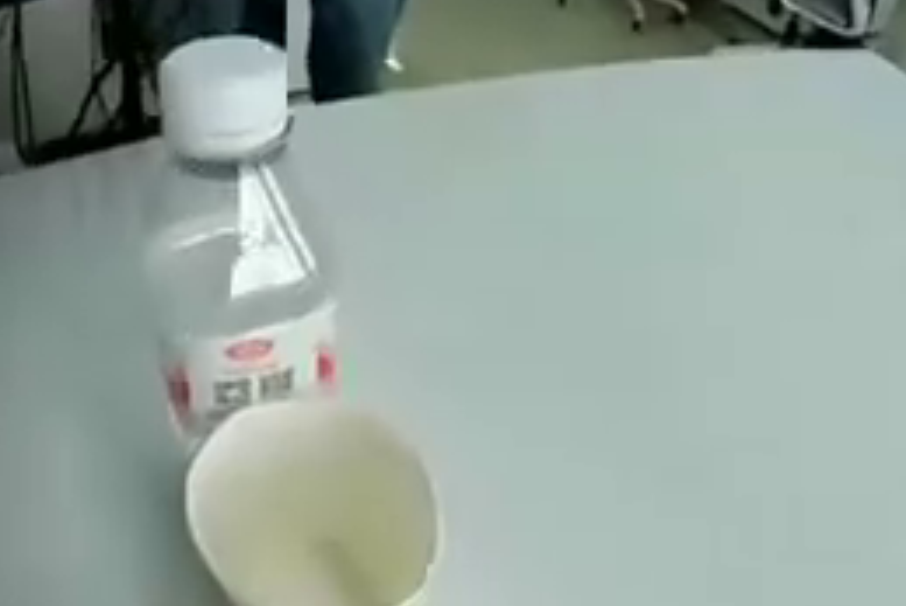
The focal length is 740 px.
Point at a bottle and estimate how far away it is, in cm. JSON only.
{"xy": [232, 243], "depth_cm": 18.3}
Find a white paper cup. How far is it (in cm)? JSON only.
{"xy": [309, 506], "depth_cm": 22.7}
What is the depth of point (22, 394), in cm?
31.0
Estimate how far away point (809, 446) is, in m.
0.302
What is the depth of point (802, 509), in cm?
27.6
